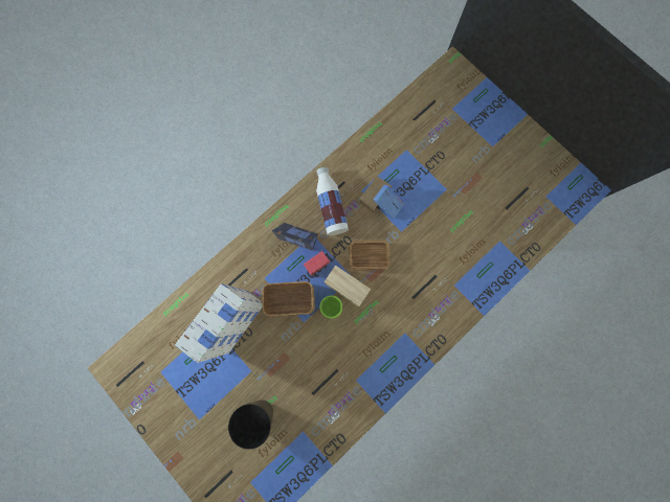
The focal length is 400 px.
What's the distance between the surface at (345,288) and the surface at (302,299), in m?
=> 0.13
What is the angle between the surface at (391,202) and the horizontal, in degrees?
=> 40
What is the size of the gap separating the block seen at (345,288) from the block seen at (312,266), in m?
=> 0.02
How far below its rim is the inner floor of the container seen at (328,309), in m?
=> 0.03
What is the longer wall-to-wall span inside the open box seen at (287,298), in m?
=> 0.11
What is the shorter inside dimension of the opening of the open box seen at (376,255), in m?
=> 0.06
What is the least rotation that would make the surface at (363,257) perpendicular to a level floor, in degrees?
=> 90
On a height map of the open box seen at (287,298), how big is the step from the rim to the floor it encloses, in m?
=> 0.06
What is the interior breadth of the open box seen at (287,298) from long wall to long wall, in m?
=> 0.07
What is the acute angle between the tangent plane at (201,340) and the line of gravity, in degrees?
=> 90
